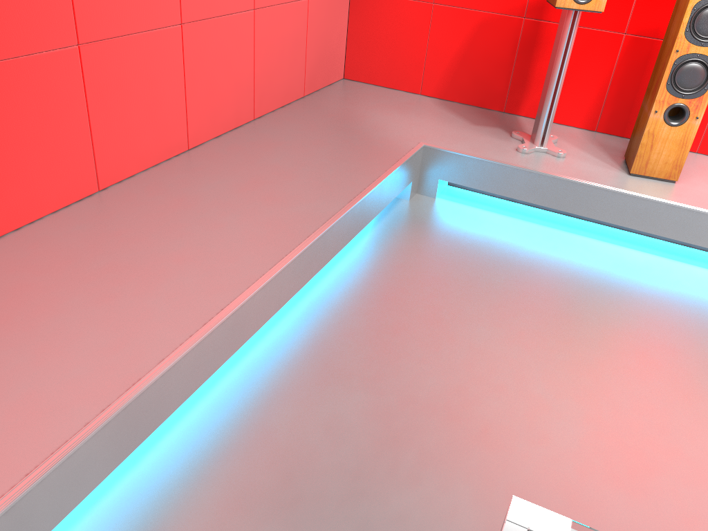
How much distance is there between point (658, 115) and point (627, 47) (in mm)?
621

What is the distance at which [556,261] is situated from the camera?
8.34 ft

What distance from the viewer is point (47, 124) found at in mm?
1891

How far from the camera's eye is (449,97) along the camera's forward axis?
3.53 m

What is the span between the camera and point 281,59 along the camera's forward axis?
303 centimetres

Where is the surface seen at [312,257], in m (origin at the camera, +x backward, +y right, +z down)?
(-2.04, -0.14, -0.03)

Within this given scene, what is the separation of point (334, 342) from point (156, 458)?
66 centimetres

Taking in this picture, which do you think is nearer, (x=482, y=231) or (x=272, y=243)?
(x=272, y=243)

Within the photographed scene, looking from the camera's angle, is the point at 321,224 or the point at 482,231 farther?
the point at 482,231

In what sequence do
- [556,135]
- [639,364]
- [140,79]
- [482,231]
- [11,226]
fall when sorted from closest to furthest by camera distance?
[11,226] < [639,364] < [140,79] < [482,231] < [556,135]

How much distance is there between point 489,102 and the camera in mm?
3446

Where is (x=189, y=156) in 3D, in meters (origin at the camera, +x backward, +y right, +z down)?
(-2.51, -0.68, -0.45)

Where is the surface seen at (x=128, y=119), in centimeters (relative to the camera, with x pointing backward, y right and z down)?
(-220, -81, -52)

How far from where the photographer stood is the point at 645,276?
2.50 m

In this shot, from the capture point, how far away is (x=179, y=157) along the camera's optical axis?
2491 mm

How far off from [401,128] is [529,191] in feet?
2.35

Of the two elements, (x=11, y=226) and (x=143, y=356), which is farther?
(x=11, y=226)

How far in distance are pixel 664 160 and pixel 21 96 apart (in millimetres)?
2500

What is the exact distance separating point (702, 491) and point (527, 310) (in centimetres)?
81

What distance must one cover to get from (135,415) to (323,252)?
36.4 inches

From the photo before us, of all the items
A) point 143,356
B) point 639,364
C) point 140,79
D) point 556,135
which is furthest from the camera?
point 556,135

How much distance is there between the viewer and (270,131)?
9.34 ft

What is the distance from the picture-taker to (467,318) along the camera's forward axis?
214cm
